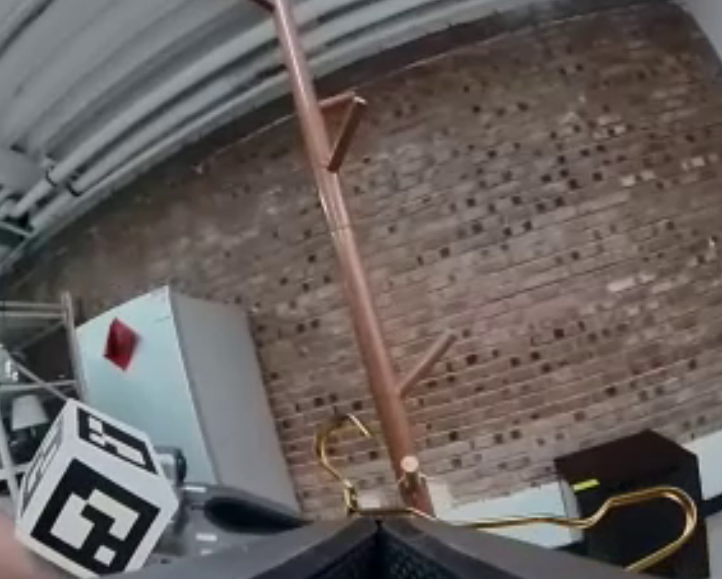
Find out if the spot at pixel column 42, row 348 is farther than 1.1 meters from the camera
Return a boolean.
True
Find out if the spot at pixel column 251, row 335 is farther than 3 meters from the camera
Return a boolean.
False
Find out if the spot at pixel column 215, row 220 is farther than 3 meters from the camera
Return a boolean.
False
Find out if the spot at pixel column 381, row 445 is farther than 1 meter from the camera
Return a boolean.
True
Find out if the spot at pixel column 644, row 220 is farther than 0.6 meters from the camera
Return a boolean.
True
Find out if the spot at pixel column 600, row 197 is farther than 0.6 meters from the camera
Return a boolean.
True
